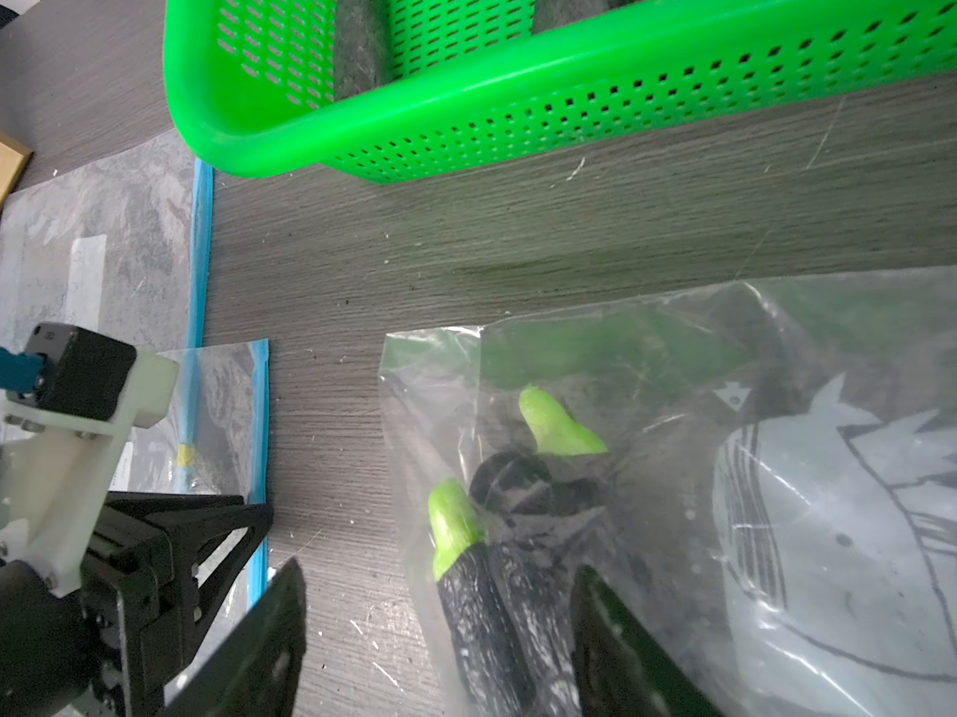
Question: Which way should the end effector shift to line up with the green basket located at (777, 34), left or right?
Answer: right

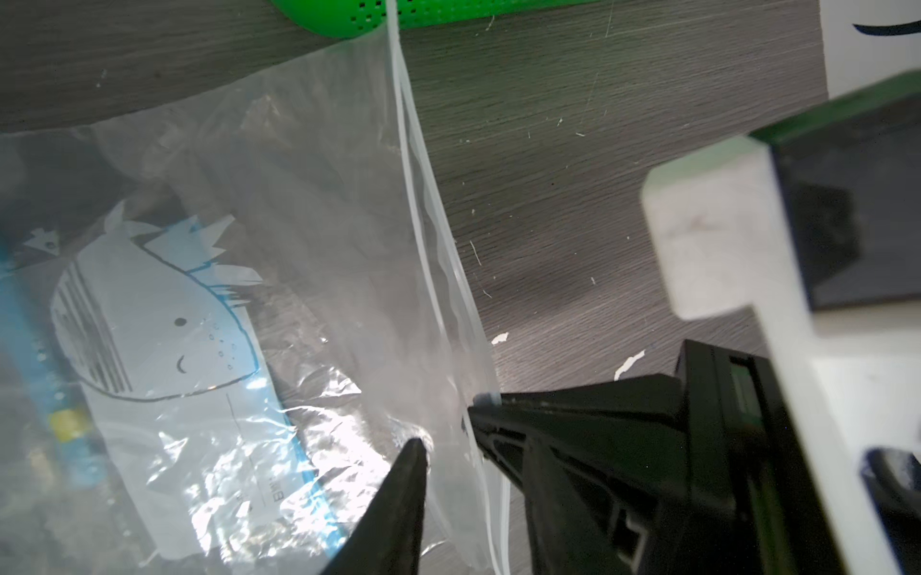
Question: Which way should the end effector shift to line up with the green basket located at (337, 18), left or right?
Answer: left

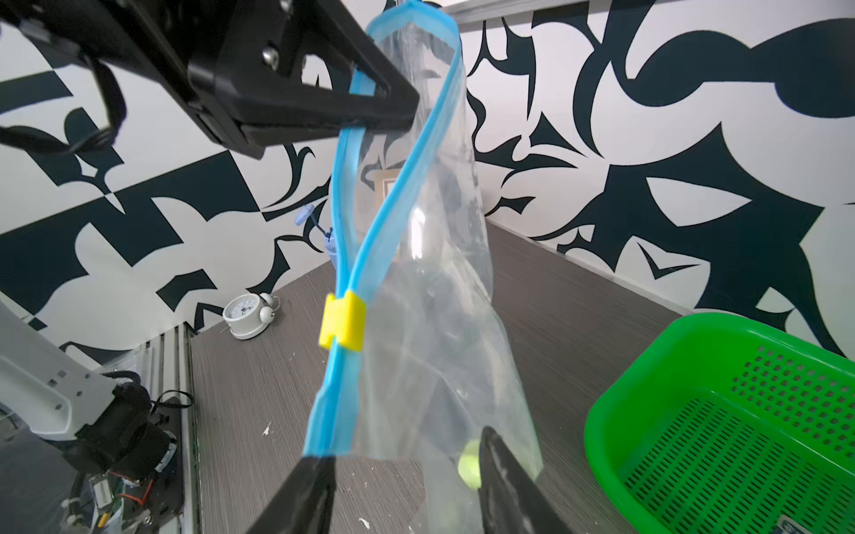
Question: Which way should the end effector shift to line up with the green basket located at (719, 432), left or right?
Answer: right

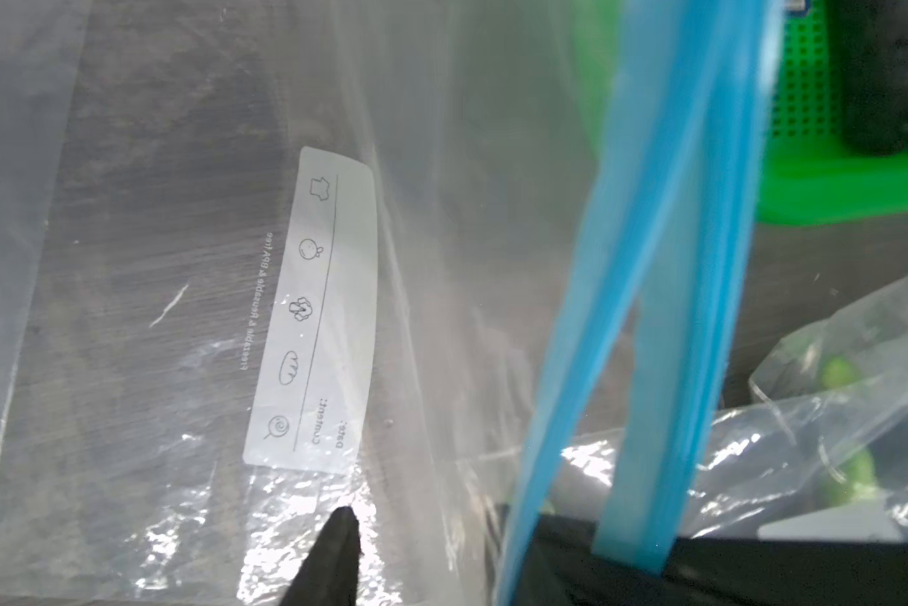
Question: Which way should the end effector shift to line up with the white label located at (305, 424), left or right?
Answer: left

